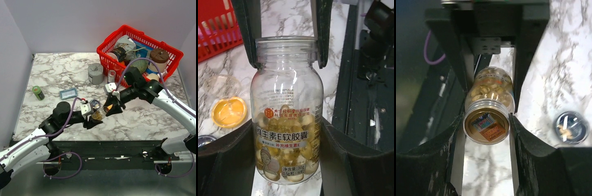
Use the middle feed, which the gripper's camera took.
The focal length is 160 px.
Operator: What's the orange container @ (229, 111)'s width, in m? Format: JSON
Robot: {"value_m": 0.076}
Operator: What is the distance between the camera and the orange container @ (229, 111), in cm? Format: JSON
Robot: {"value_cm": 35.6}
